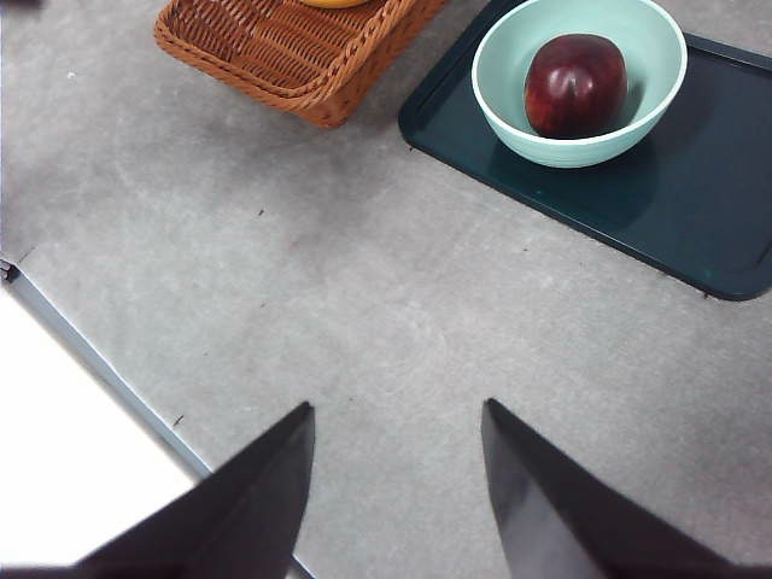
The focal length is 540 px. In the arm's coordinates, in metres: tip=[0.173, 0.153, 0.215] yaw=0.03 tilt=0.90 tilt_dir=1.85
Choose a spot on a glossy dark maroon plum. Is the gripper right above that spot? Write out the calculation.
Glossy dark maroon plum: pixel (574, 86)
Spot straight below the gripper: (501, 512)
Offset right in the image ≈ 0.069 m
Offset up in the image ≈ 0.224 m
Image right, in the arm's axes = (cos(yaw), sin(yaw)) = (cos(0.03), sin(0.03)) = (1.000, 0.030)
Image up, in the arm's axes = (-sin(yaw), cos(yaw)) = (-0.030, 1.000)
Move = offset right × image right + offset up × image up = 0.069 × (1.000, 0.030) + 0.224 × (-0.030, 1.000) = (0.062, 0.226) m
New position = tip + move = (0.173, 0.153) + (0.062, 0.226) = (0.235, 0.379) m
Length of the move = √(0.062² + 0.226²) = 0.234 m
Lined up (within 0.02 m)? 0.234 ≥ 0.02, so no
